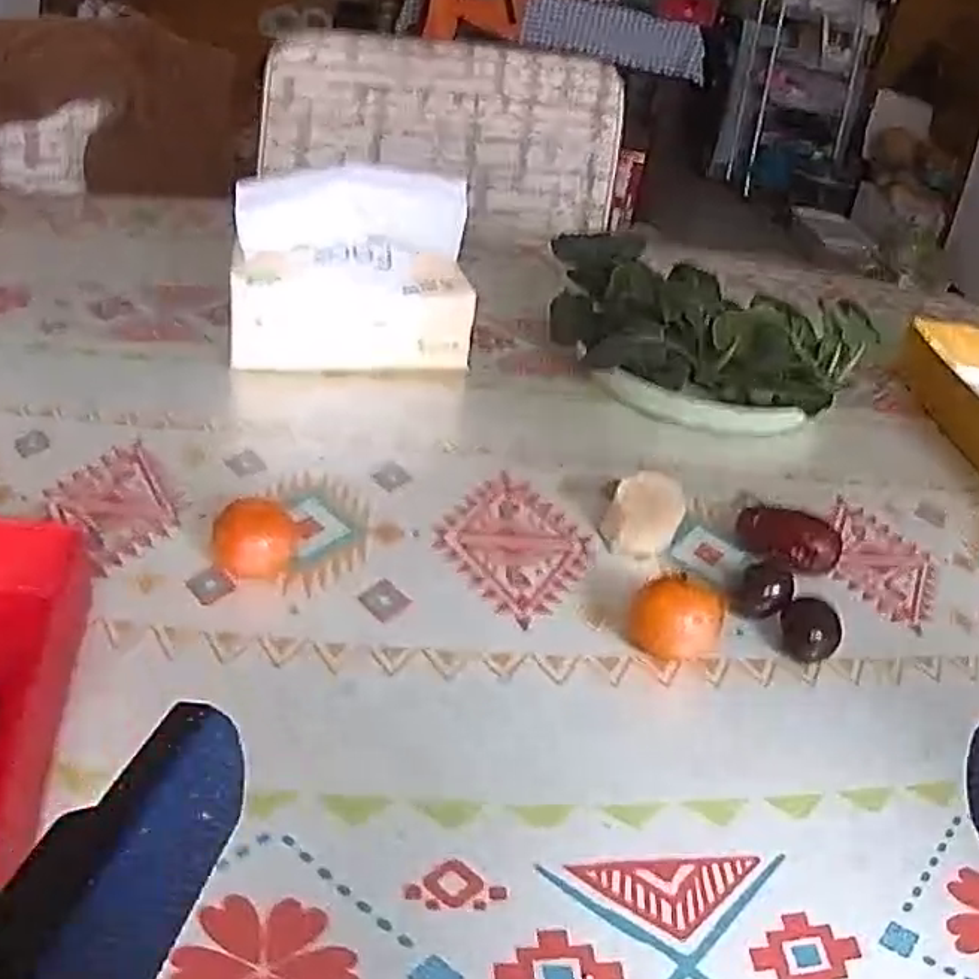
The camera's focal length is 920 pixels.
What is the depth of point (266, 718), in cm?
29.4
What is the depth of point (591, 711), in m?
0.332
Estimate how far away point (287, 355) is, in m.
0.484
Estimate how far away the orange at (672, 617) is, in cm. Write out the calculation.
Real size ≈ 3.8 cm
Edge pixels: (629, 617), (724, 617)
Apparent size = 724 - 629 = 95 px
Distance from the camera = focal length * real size / apparent size = 920 * 3.8 / 95 = 36.8 cm
